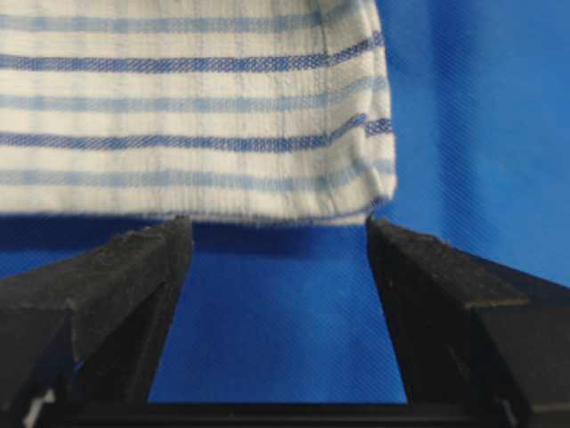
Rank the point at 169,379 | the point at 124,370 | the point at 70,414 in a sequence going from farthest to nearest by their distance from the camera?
1. the point at 169,379
2. the point at 124,370
3. the point at 70,414

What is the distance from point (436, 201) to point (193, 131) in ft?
0.270

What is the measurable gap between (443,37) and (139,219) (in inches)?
4.71

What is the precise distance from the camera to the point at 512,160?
7.41 inches

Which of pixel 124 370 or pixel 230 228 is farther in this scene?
pixel 230 228

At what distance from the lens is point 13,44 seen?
0.182 metres

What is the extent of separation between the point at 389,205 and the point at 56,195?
106 mm

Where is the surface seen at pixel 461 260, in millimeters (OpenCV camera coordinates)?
(39, 11, 119)

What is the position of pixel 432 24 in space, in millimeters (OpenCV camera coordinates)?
(53, -63, 192)

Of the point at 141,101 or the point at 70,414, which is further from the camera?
the point at 141,101

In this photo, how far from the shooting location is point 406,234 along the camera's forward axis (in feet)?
0.460

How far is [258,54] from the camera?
0.186 m

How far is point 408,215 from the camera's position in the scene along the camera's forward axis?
0.183 m

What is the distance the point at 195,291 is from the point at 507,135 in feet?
0.378

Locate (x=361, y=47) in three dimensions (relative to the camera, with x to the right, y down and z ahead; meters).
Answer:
(0.028, -0.052, 0.182)

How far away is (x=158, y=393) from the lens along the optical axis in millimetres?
178

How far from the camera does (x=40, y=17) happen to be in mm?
184

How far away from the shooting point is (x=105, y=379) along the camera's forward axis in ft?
0.412

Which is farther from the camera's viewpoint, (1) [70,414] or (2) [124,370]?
(2) [124,370]

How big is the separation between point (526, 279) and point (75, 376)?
0.271ft

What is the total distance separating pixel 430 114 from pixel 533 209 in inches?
1.81

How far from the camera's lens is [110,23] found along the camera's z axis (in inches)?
7.30

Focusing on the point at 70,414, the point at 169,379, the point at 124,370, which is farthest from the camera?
the point at 169,379
